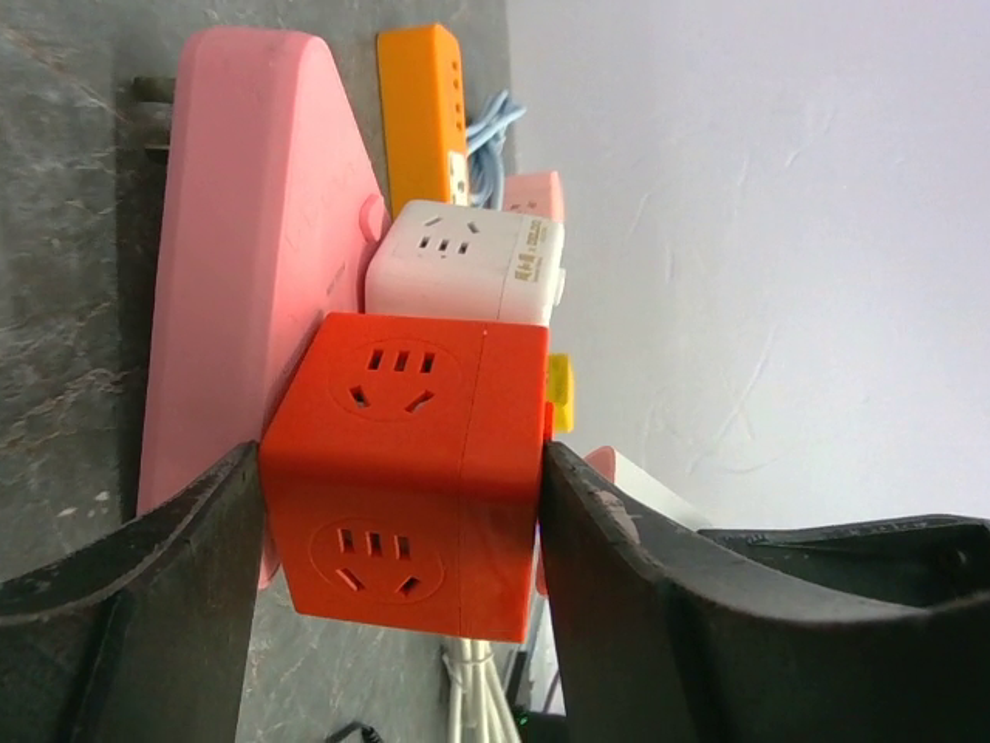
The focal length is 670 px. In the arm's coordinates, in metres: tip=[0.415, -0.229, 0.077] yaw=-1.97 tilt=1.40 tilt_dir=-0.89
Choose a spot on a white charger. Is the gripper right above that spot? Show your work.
White charger: at (466, 259)
Where the gripper would land: (152, 462)
Gap right in the image ≈ 0.052 m
Gap up in the image ≈ 0.062 m
Image right, in the arm's axes = (cos(yaw), sin(yaw)) = (cos(-1.97), sin(-1.97)) = (-0.389, -0.921)
Image up, in the arm's axes = (-sin(yaw), cos(yaw)) = (0.921, -0.389)
Move = gap right × image right + gap up × image up = 0.052 × (-0.389, -0.921) + 0.062 × (0.921, -0.389) = (0.037, -0.072) m
Target = tip + move = (0.415, -0.229) + (0.037, -0.072) = (0.452, -0.301) m
Distance to move = √(0.037² + (-0.072)²) = 0.081 m
Lined up (within 0.02 m)? 0.081 ≥ 0.02, so no
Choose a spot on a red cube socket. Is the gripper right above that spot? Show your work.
Red cube socket: at (407, 434)
Where the gripper would land: (152, 462)
Gap right in the image ≈ -0.011 m, after correcting for the viewing angle (in raw pixels, the point is right of the landing spot)
Gap up in the image ≈ 0.004 m
Image right, in the arm's axes = (cos(yaw), sin(yaw)) = (cos(-1.97), sin(-1.97)) = (-0.389, -0.921)
Image up, in the arm's axes = (-sin(yaw), cos(yaw)) = (0.921, -0.389)
Move = gap right × image right + gap up × image up = -0.011 × (-0.389, -0.921) + 0.004 × (0.921, -0.389) = (0.008, 0.009) m
Target = tip + move = (0.415, -0.229) + (0.008, 0.009) = (0.423, -0.220) m
Distance to move = √(0.008² + 0.009²) = 0.012 m
Lined up (within 0.02 m)? 0.012 < 0.02, so yes
